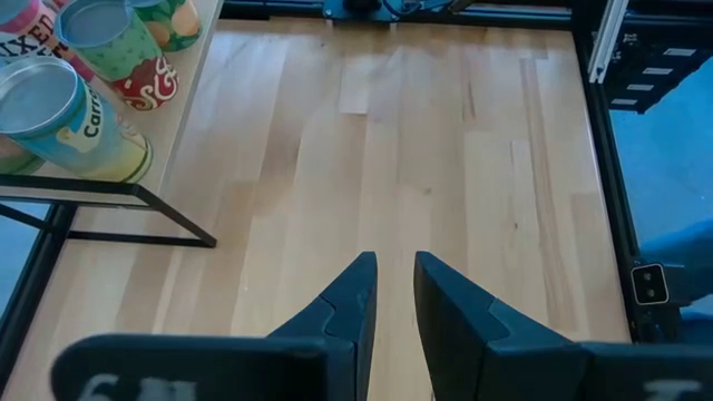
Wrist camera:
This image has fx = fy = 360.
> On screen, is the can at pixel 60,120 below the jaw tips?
No.
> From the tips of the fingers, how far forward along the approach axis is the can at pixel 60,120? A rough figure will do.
16 cm forward.
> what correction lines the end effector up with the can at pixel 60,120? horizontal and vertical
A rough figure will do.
22 cm to the left and 2 cm up should do it.
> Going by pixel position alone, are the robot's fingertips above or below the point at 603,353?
In the image, the robot's fingertips are above the point at 603,353.
